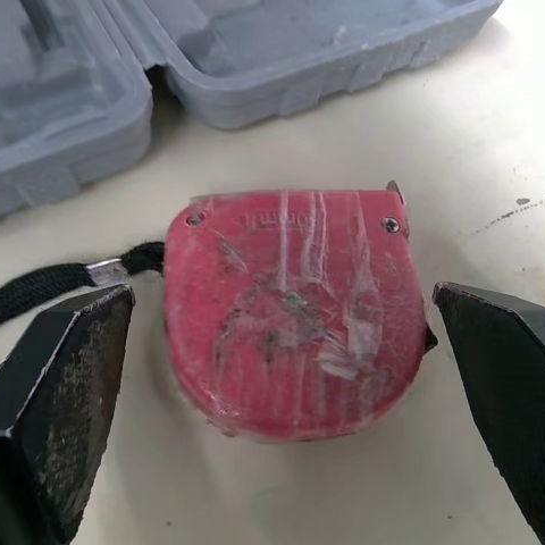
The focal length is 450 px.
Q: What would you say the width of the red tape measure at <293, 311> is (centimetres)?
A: Approx. 5.3cm
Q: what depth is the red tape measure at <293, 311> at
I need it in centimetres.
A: Approx. 8.8cm
